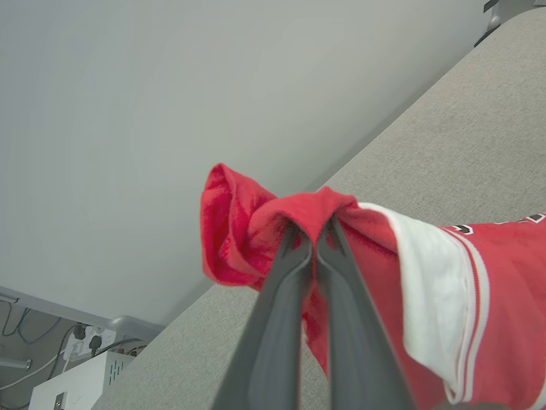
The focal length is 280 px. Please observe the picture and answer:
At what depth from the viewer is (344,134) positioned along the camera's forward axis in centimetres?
61.1

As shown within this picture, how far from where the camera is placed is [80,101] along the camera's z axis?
38.4 centimetres

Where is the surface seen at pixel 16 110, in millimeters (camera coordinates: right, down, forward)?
(-321, -118, 361)

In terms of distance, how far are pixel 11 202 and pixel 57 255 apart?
0.116 m

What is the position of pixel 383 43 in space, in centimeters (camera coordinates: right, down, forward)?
(22.4, -32.8, 52.8)

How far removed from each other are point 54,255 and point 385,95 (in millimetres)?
715

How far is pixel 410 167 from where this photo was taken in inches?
14.19

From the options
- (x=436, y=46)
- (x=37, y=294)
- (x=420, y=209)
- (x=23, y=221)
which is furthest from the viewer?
(x=436, y=46)

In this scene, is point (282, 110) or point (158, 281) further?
point (158, 281)

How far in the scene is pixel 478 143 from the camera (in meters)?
0.328

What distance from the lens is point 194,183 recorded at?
523 millimetres

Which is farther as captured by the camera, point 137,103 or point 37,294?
point 37,294

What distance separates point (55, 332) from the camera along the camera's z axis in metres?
1.104

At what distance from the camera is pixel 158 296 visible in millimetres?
650

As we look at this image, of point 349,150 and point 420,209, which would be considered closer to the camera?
point 420,209

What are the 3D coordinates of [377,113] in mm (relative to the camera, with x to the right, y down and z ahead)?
(247, -217, 623)

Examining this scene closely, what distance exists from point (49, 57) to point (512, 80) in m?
0.628

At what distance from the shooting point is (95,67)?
36.9cm

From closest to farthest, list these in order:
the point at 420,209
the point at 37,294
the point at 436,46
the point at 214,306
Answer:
the point at 420,209, the point at 214,306, the point at 37,294, the point at 436,46

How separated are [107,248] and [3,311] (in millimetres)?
1353

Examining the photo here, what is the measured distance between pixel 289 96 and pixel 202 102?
0.521 feet

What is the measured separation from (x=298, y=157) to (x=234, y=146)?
0.480 feet

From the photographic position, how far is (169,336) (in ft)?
1.325
